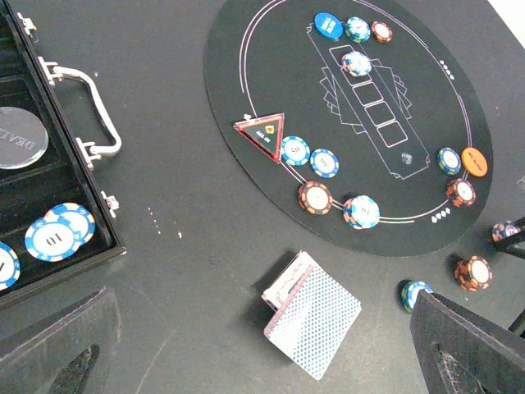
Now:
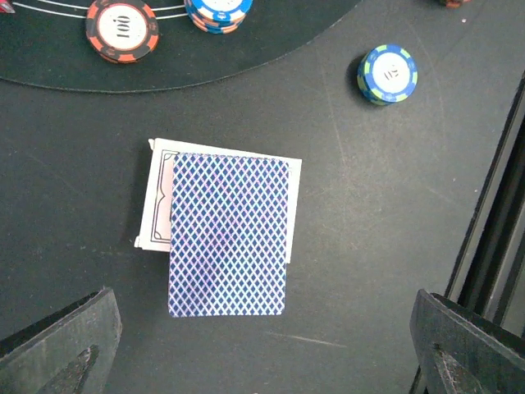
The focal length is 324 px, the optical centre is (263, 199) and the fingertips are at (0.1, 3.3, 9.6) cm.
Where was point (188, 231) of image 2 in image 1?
[299, 303]
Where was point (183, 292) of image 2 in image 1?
[279, 332]
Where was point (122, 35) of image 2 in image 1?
[315, 201]
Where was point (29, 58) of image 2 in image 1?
[270, 181]
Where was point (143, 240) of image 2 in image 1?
[270, 293]
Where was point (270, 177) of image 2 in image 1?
[349, 305]
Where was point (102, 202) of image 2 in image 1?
[256, 261]
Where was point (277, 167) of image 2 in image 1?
[355, 302]
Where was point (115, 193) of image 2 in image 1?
[263, 261]
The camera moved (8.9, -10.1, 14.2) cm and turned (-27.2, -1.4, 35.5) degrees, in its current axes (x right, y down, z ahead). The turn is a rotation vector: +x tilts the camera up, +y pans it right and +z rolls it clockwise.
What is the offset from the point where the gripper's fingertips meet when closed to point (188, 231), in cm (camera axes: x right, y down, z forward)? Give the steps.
In image 1: (299, 303)
Lens distortion: small
Corrected for the turn = (299, 303) rotated by (27.2, 1.4, -35.5) degrees = (312, 113)
Disparity in x = 312 - 188 = 124 px
Pixels from centre = 312 - 263 = 49 px
Depth = (focal length × move right - pixels from centre × move ahead) / disparity = (324 × 8.9 - 49 × 14.2) / 124 = (2883.6 - 695.8) / 124 = 2187.8 / 124 = 17.6 cm
Right of the camera = (x - centre x) × depth / focal length = (188 - 263) × 17.6 / 324 = -4.1 cm
Down from the camera = (y - centre y) × depth / focal length = (231 - 199) × 17.6 / 324 = 1.7 cm
From the fingertips = (right, down, depth) - fingertips = (-4.1, 1.7, 17.6) - (0.1, 3.3, 9.6) = (-4.2, -1.6, 8.0) cm
Between the fingers? no
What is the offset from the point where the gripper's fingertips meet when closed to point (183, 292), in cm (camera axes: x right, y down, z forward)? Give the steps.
In image 1: (279, 332)
Lens distortion: small
Corrected for the turn = (279, 332) rotated by (27.2, 1.4, -35.5) degrees = (310, 147)
Disparity in y = 147 - 292 = -145 px
Pixels from centre = 147 - 199 = -52 px
Depth = (focal length × move down - pixels from centre × move ahead) / disparity = (324 × (-10.1) - (-52) × 14.2) / (-145) = (-3272.4 - (-738.4)) / (-145) = -2534 / (-145) = 17.5 cm
Right of the camera = (x - centre x) × depth / focal length = (183 - 263) × 17.5 / 324 = -4.3 cm
Down from the camera = (y - centre y) × depth / focal length = (292 - 199) × 17.5 / 324 = 5.0 cm
From the fingertips = (right, down, depth) - fingertips = (-4.3, 5.0, 17.5) - (0.1, 3.3, 9.6) = (-4.4, 1.7, 7.9) cm
Between the fingers? no
